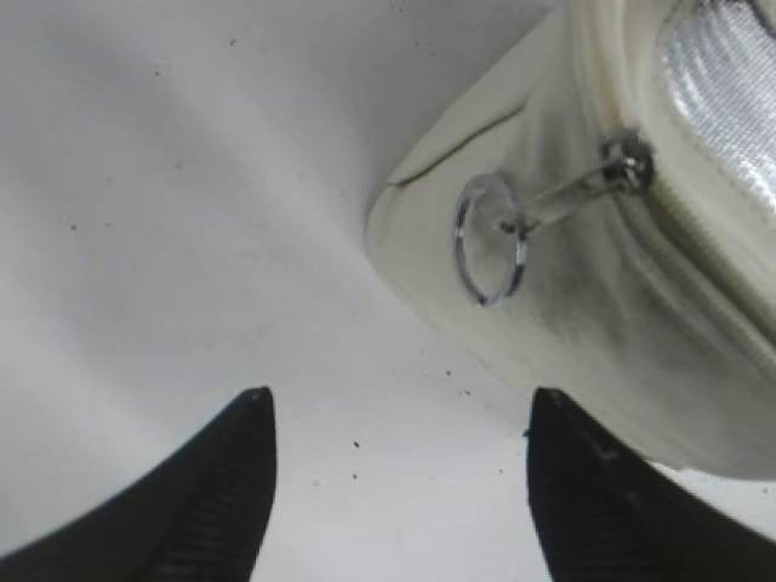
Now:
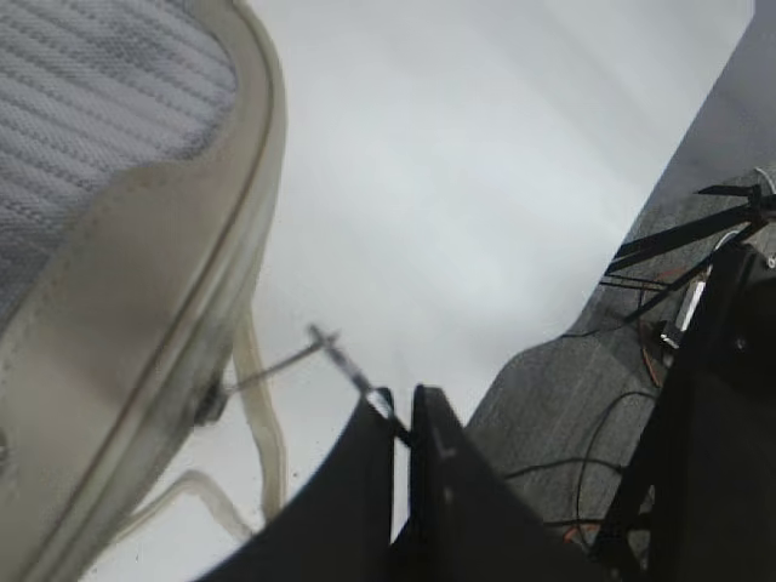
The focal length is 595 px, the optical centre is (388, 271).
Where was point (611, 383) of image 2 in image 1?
out of view
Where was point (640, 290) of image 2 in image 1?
out of view
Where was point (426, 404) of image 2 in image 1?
on the gripper
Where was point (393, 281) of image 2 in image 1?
out of view
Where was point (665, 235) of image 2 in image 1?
out of view
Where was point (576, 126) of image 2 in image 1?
out of view
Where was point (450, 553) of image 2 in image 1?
on the gripper
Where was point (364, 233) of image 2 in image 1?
out of view
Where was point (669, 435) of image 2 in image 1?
out of view
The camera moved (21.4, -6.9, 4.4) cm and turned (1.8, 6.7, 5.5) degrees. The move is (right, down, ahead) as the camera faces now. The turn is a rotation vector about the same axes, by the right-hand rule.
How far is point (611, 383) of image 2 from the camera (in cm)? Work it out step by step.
Same point in image 1: out of view, so can't triangulate
Depth by eye: about 126.1 cm
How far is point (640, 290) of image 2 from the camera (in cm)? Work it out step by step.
Same point in image 1: out of view, so can't triangulate
Depth by eye: about 134.3 cm
